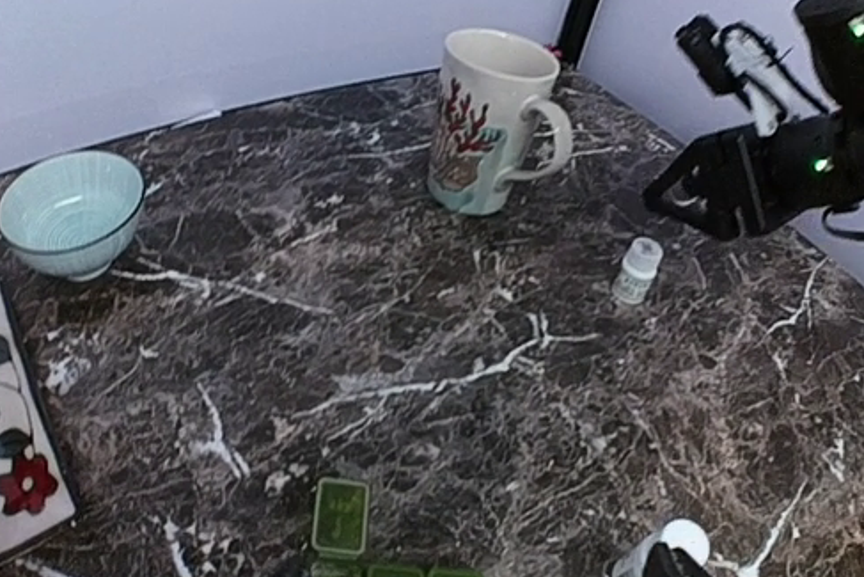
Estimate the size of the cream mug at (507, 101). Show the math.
True span ≈ 15.2 cm
Endpoints: (493, 212), (516, 36)
Span in the image = √((516 − 493)² + (212 − 36)²) = 177 px
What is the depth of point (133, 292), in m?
0.382
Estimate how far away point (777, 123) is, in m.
0.341
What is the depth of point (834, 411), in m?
0.443
